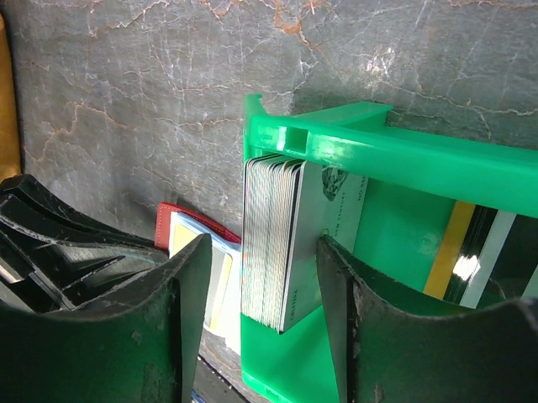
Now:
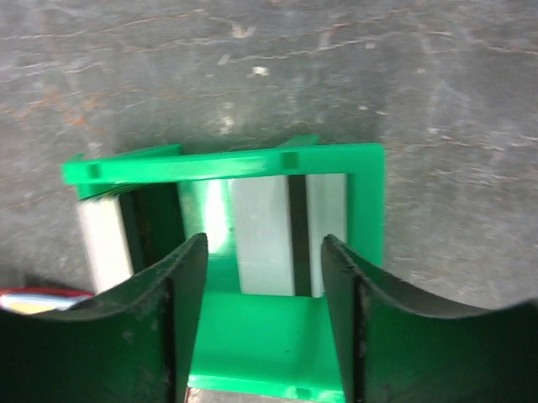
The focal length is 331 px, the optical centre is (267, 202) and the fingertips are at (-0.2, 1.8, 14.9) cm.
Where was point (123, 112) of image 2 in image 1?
[363, 20]
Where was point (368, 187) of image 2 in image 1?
out of view
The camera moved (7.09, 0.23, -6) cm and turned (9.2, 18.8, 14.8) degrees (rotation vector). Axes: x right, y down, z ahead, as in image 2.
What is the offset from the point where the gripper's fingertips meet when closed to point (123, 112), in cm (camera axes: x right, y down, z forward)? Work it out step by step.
Same point in image 1: (363, 20)
Lens distortion: small
Corrected for the turn = (363, 20) rotated by (-9.2, -18.8, -14.8) degrees = (212, 83)
Parallax in x = 212 - 123 = 89 px
Pixels from centre = 212 - 267 = -55 px
Depth = (focal length · move right - pixels from centre · move ahead) / parallax = (331 · 7.09 - (-55) · (-6)) / 89 = (2346.79 - 330) / 89 = 2016.79 / 89 = 22.7 cm
Right of the camera ≈ -10.0 cm
Down from the camera ≈ -6.3 cm
Offset = (right, down, depth) - fingertips = (-10.0, -6.3, 22.7) - (-0.2, 1.8, 14.9) = (-9.8, -8.1, 7.8) cm
Would closing now pinch that exact spot? no
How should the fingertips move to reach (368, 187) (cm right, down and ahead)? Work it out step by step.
Same point in image 1: out of view, so can't triangulate
Estimated depth ≈ 13.2 cm
Right of the camera = (x - centre x) · depth / focal length = (368 - 267) · 13.2 / 331 = 4.0 cm
Down from the camera = (y - centre y) · depth / focal length = (187 - 202) · 13.2 / 331 = -0.6 cm
Offset = (right, down, depth) - fingertips = (4.0, -0.6, 13.2) - (-0.2, 1.8, 14.9) = (4.2, -2.4, -1.7) cm
Would closing now pinch that exact spot? no
